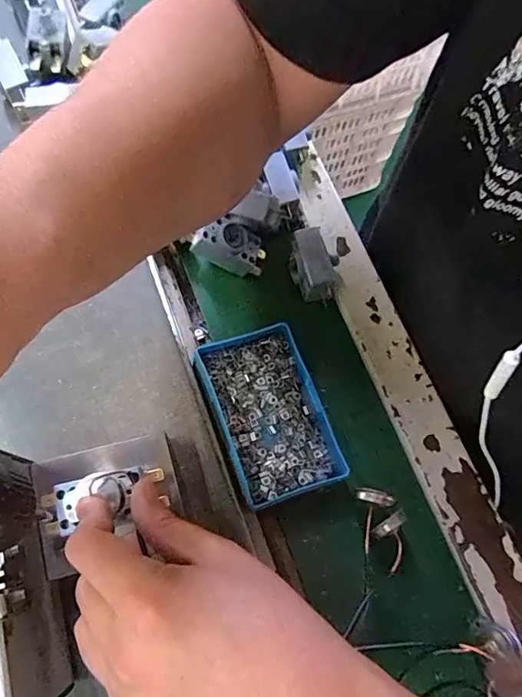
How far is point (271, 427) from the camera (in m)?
0.30
